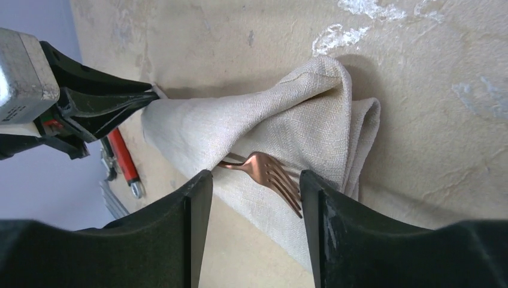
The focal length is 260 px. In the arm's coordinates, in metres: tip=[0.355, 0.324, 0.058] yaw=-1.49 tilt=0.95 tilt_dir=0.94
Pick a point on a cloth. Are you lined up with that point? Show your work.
Cloth: at (299, 121)
Going straight down, the gripper lands at: (267, 170)
Gap right in the picture ≈ 0.020 m
Gap up in the picture ≈ 0.033 m
Picture right, in the arm's axes = (cos(yaw), sin(yaw)) = (cos(-1.49), sin(-1.49)) = (0.081, -0.997)
Picture up, in the arm's axes = (-sin(yaw), cos(yaw)) = (0.997, 0.081)
Move = gap right × picture right + gap up × picture up = 0.020 × (0.081, -0.997) + 0.033 × (0.997, 0.081) = (0.035, -0.017) m
Target = tip + move = (0.355, 0.324) + (0.035, -0.017) = (0.390, 0.307) m
Length of the move = √(0.035² + (-0.017)²) = 0.039 m
Lined up (within 0.02 m)? 0.039 ≥ 0.02, so no
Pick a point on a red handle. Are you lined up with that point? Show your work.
Red handle: at (115, 138)
Going straight down, the gripper lands at: (267, 170)
Gap right in the picture ≈ -0.378 m
Gap up in the picture ≈ -0.066 m, ignoring height (the point only appears above the landing spot because of the viewpoint)
Picture right, in the arm's axes = (cos(yaw), sin(yaw)) = (cos(-1.49), sin(-1.49)) = (0.081, -0.997)
Picture up, in the arm's axes = (-sin(yaw), cos(yaw)) = (0.997, 0.081)
Move = gap right × picture right + gap up × picture up = -0.378 × (0.081, -0.997) + (-0.066) × (0.997, 0.081) = (-0.096, 0.372) m
Target = tip + move = (0.355, 0.324) + (-0.096, 0.372) = (0.259, 0.696) m
Length of the move = √((-0.096)² + 0.372²) = 0.384 m
Lined up (within 0.02 m)? 0.384 ≥ 0.02, so no
